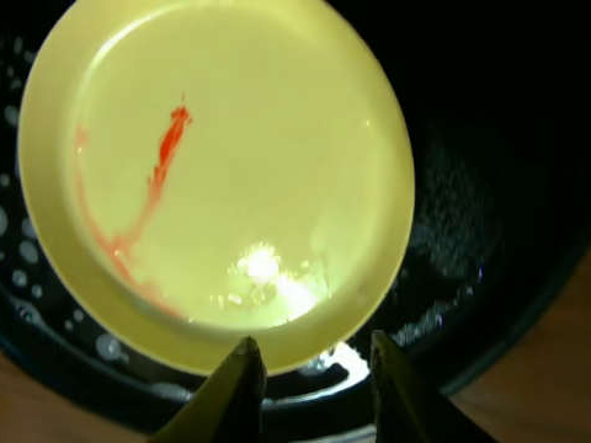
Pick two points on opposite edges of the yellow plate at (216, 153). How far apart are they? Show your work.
True size: about 18.5 cm
Edges: (24, 187), (413, 187)
Size in pixels = 413 - 24 = 389 px
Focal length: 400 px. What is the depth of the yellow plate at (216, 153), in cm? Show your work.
Distance = focal length * true size / size in pixels = 400 * 18.5 / 389 = 19.0 cm
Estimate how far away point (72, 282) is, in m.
0.202
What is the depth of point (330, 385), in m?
0.204
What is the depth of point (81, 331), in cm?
23.5
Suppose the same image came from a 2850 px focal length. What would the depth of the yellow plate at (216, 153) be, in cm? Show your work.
Distance = focal length * true size / size in pixels = 2850 * 18.5 / 389 = 135.5 cm
